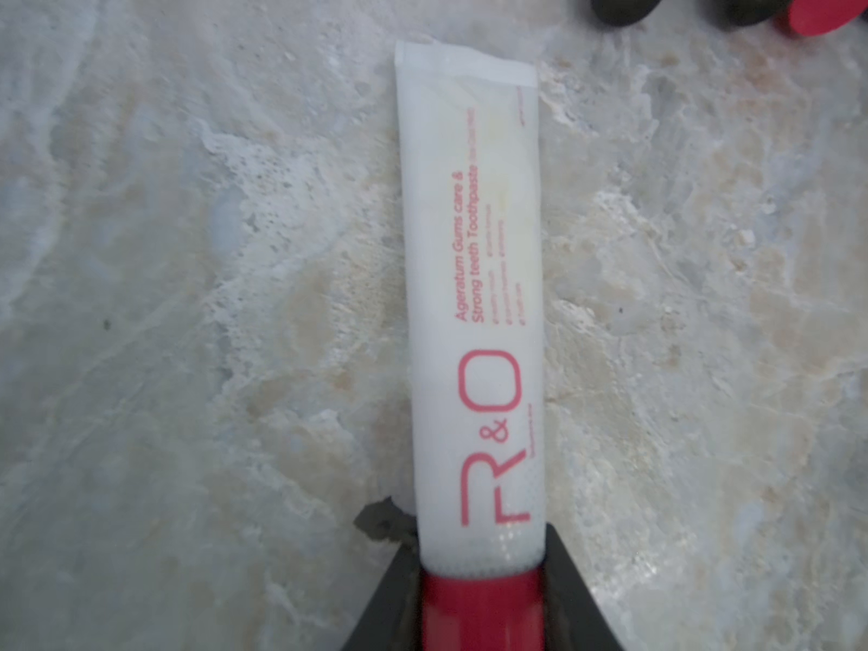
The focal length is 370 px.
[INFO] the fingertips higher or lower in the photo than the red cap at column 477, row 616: Higher.
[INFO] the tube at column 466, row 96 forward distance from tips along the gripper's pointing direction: 6.4 centimetres.
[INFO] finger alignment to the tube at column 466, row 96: Left by 0.5 centimetres / up by 9.6 centimetres.
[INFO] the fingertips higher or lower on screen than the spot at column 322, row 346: Lower.
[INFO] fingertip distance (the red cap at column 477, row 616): 2.5 centimetres.
